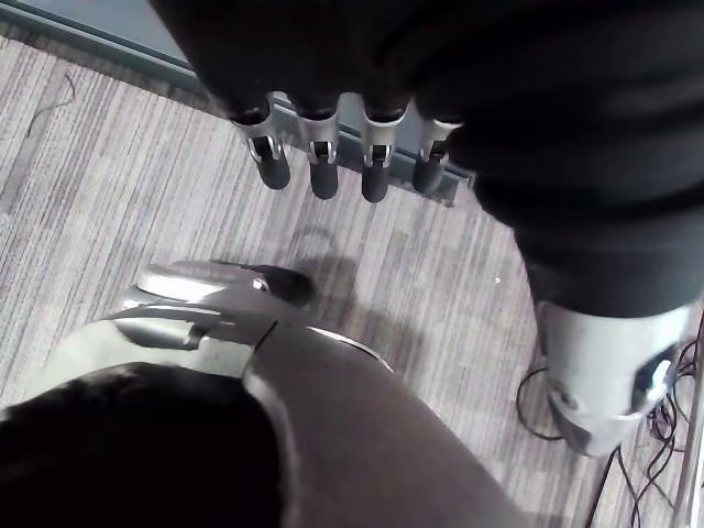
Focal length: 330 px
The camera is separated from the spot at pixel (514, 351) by 26.5 in.
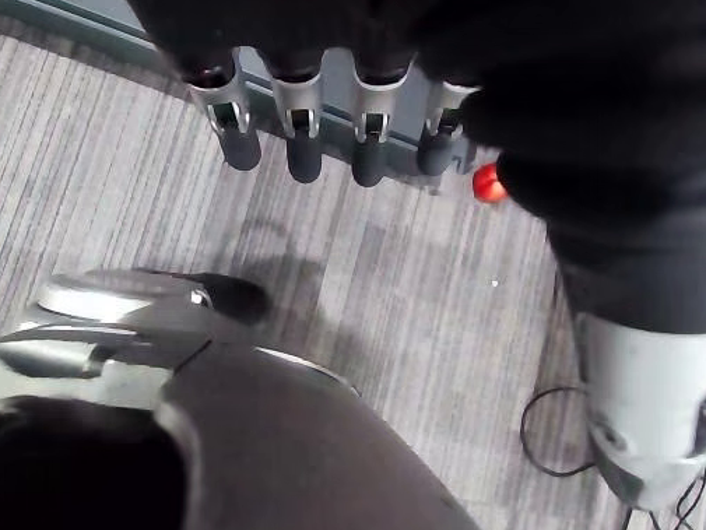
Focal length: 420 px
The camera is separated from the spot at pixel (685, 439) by 3.6 in.
